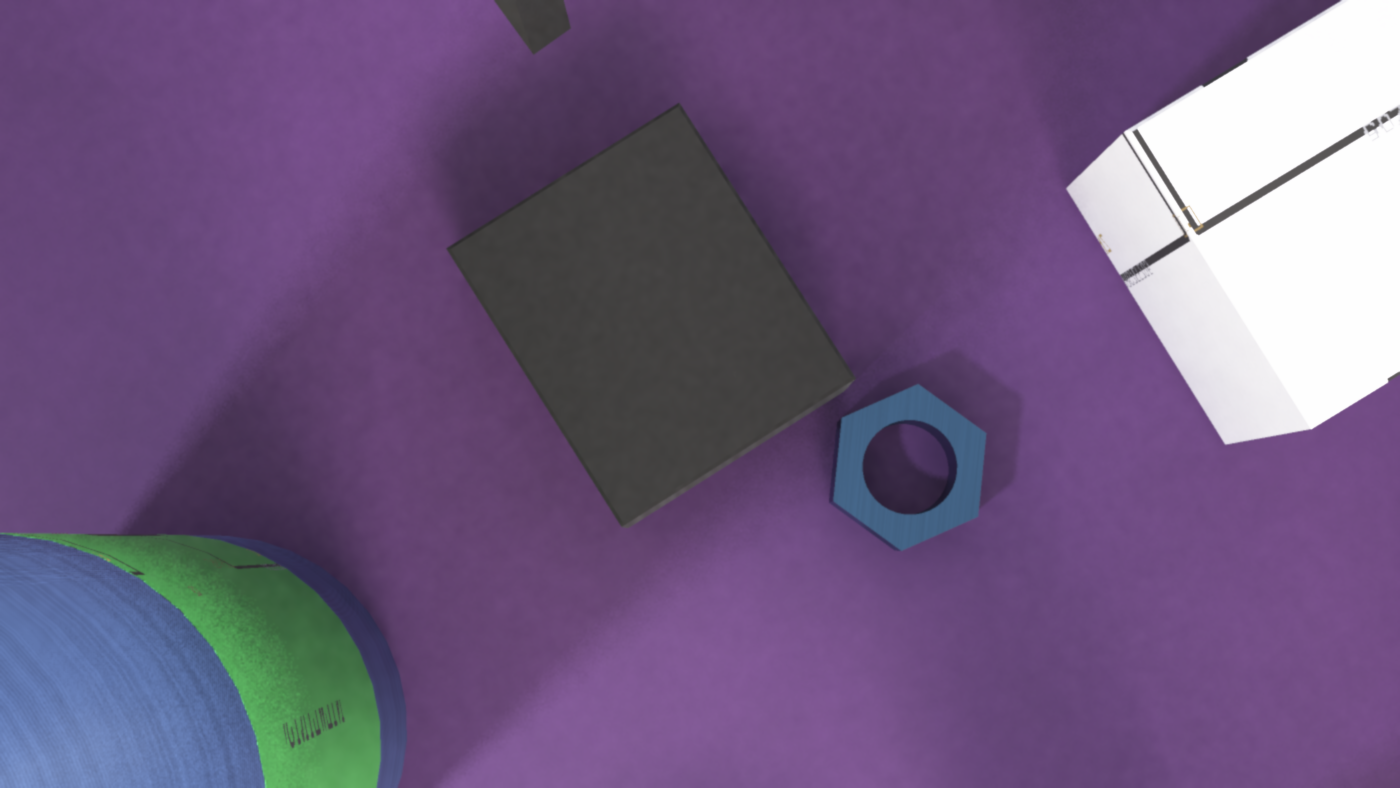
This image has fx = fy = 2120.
the nut near (956, 448) depth estimate = 47 cm
camera range to the spot at (360, 787) = 42 cm
3D dist the nut near (956, 448) to the box near (651, 316) = 8 cm
distance camera to the box near (651, 316) = 44 cm
lens-to-spot at (979, 614) distance = 48 cm
